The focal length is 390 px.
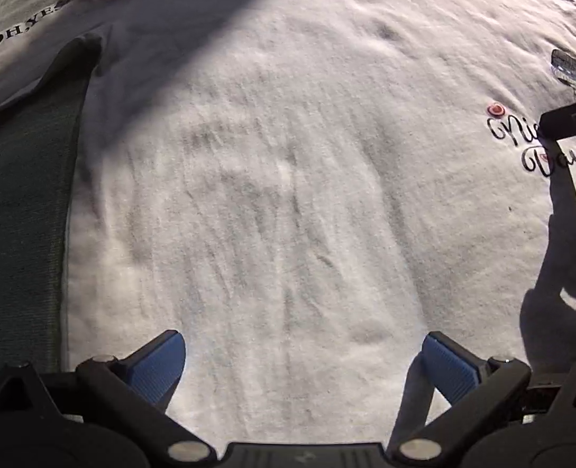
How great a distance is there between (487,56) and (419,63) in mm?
55

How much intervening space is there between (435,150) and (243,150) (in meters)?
0.095

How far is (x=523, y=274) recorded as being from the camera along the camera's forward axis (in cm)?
15.7

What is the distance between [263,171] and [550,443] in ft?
0.520

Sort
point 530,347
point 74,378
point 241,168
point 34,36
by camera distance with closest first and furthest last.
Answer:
point 74,378 → point 530,347 → point 241,168 → point 34,36

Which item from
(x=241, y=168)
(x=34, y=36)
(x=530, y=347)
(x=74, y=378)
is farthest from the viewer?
(x=34, y=36)

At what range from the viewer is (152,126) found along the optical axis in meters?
0.196

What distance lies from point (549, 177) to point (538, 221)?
32mm

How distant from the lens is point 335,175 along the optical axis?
0.593 feet

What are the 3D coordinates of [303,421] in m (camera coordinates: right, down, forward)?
(0.005, 0.071, 0.137)

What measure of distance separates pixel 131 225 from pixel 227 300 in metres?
0.059

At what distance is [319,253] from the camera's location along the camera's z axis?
6.51 inches

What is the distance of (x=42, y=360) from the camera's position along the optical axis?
147mm

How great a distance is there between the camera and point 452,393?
110 millimetres

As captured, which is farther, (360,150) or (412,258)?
(360,150)

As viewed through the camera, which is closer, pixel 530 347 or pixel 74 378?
pixel 74 378

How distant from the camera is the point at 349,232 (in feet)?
0.555

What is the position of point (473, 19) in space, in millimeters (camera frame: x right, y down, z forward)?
(132, -156, 232)

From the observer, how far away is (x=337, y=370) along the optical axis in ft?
0.475

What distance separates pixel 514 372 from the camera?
8.2cm

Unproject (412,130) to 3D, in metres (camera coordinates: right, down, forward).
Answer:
(0.063, -0.053, 0.189)

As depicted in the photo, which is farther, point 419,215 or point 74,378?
point 419,215

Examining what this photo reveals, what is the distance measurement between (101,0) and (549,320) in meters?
0.381
